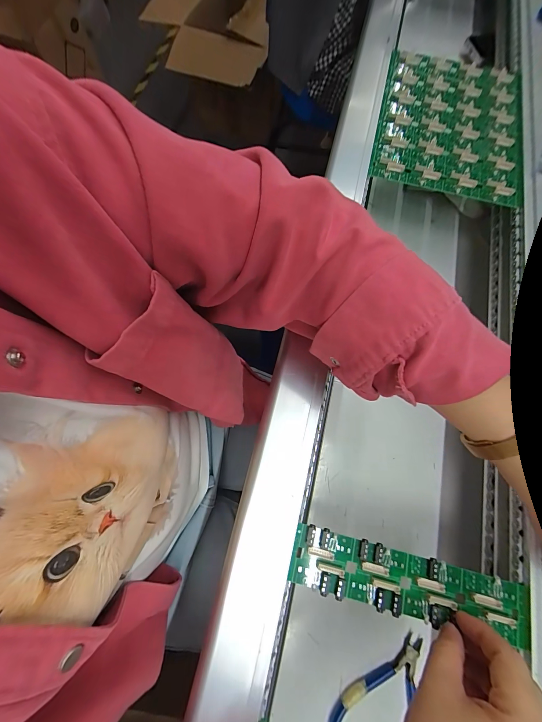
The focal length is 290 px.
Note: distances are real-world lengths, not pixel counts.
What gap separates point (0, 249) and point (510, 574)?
1.282 ft

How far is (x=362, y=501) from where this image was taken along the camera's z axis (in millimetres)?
340

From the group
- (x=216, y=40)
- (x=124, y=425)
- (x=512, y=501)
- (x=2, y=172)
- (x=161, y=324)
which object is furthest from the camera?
(x=216, y=40)

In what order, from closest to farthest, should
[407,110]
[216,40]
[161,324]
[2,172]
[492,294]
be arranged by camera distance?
[2,172], [161,324], [492,294], [407,110], [216,40]

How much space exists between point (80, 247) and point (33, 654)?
0.683 feet

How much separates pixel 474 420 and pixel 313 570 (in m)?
0.165

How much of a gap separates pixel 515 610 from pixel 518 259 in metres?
0.334

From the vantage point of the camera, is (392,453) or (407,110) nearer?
(392,453)

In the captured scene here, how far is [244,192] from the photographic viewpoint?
0.518 ft

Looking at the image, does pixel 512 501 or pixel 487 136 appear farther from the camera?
pixel 487 136

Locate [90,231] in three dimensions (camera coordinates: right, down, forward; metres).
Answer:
(-0.080, -0.057, 0.129)

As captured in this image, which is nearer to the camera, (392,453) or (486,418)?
(486,418)

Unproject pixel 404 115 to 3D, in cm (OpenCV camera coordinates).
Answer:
(18.0, -33.0, 39.3)

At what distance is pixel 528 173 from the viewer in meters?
0.357

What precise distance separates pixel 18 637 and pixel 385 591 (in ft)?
0.763

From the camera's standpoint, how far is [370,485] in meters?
0.345

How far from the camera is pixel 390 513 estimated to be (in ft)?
1.090

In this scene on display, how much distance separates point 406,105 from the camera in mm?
402

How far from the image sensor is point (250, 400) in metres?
0.424

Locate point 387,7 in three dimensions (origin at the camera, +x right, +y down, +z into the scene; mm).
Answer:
(216, -654, 541)

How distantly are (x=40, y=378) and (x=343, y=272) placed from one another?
169 millimetres

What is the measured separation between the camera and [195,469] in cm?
33.4

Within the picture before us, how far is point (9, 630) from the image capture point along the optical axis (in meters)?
0.149
